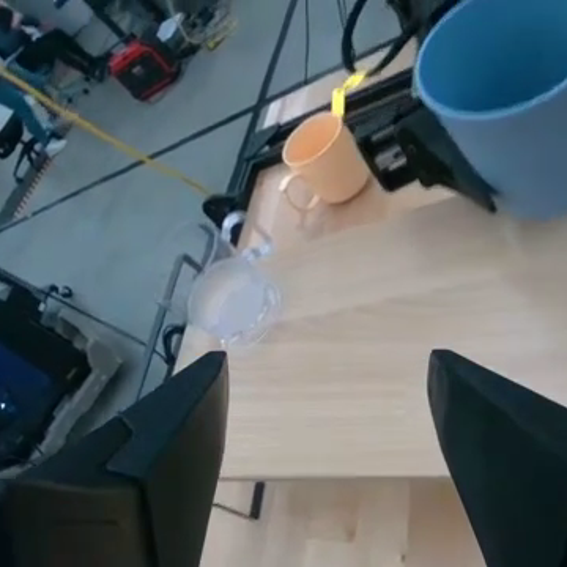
In the wrist camera image, what side-to-side and up-down translation aligns the tool tip with the blue cup @ <509, 71>?
A) right 108 mm, up 72 mm B) left 108 mm, down 72 mm C) left 108 mm, up 72 mm D) right 108 mm, down 72 mm

A

